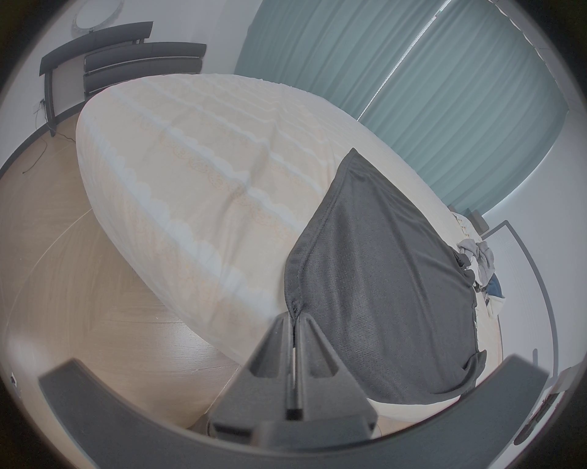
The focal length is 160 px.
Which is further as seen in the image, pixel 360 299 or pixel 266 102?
pixel 266 102

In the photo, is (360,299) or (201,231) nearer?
(201,231)

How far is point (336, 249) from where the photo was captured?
0.499 ft

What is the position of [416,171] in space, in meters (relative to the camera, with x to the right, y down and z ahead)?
(1.258, -0.644, 1.285)

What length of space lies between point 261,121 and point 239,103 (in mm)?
91

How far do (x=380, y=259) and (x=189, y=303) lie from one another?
0.201m

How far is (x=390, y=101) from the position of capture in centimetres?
103.4

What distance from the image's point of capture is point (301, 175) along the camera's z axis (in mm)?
195

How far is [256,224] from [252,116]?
0.234 m

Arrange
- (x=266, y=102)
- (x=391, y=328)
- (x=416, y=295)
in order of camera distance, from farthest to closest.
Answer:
(x=266, y=102) > (x=416, y=295) > (x=391, y=328)

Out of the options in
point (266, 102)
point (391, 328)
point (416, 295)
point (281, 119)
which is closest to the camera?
point (391, 328)

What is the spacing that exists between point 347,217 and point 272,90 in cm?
56.8

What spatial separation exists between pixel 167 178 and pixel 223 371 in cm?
50.2

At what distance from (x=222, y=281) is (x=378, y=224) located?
0.214 metres

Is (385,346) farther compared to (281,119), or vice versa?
(281,119)

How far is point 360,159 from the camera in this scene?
1.107 feet

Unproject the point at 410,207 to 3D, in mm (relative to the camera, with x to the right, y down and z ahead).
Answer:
(272, -63, 309)

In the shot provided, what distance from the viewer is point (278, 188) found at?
16.4 cm

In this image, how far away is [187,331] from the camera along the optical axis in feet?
1.166

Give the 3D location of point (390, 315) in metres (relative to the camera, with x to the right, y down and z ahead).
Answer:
(0.101, 0.084, 0.136)

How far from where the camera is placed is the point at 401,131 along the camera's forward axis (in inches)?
45.07

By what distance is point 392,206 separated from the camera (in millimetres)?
271

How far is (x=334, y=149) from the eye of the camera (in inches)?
12.10
